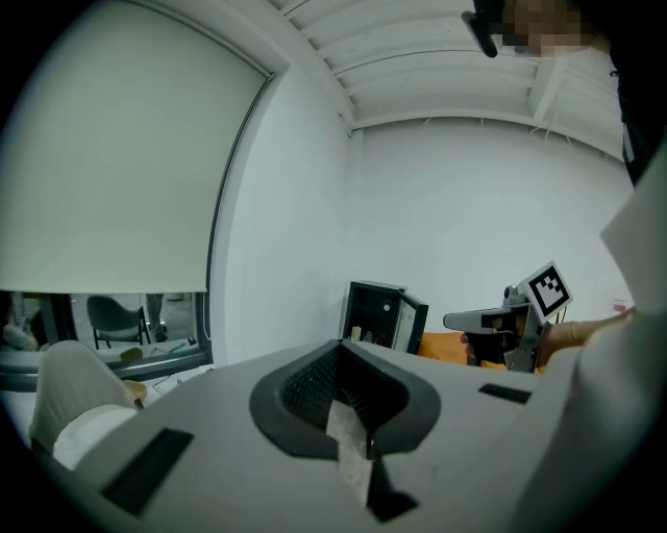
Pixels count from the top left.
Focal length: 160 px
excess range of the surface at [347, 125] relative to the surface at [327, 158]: 0.205 metres.
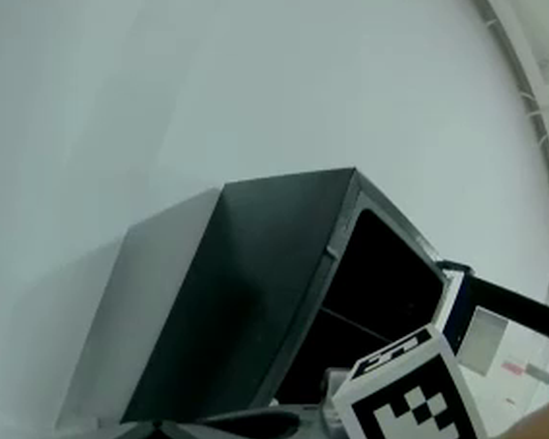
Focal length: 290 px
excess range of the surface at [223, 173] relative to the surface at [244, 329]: 0.267 metres.
